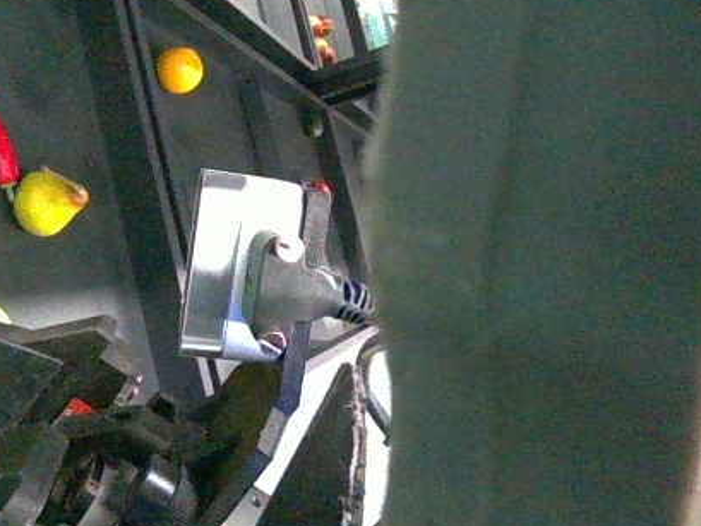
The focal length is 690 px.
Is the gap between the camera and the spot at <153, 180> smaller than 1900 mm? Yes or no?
Yes
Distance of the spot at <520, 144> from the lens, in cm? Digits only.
7.5
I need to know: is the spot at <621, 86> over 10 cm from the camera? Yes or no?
No
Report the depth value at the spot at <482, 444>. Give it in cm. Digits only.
8.6
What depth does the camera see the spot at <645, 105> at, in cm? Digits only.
7.0
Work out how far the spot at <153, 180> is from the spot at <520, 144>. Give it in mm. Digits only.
891
